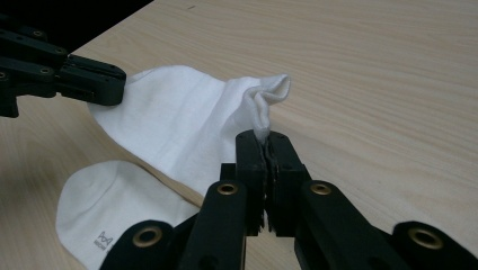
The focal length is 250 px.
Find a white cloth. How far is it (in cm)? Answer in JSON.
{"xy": [113, 197], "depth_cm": 21.5}
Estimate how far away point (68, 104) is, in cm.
31.8
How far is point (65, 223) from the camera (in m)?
0.210
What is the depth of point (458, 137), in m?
0.184
